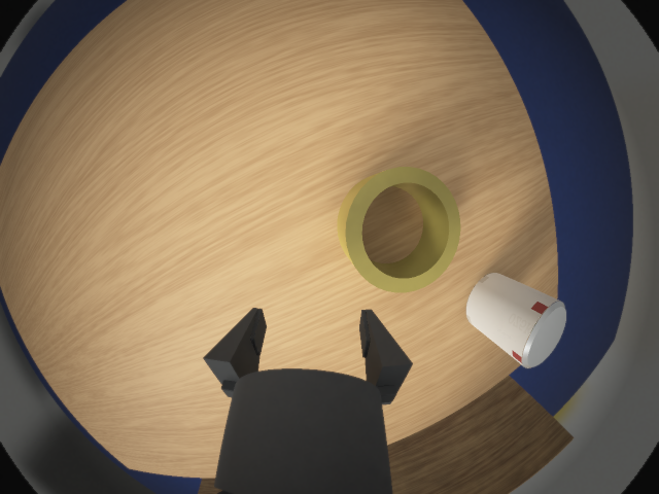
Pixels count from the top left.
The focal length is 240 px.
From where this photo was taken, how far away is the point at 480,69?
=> about 198 mm
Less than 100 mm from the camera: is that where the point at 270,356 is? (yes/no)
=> no
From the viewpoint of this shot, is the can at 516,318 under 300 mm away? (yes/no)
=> yes
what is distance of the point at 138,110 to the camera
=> about 172 mm
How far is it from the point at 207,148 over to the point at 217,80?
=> about 74 mm
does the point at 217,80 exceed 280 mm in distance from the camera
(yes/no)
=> no
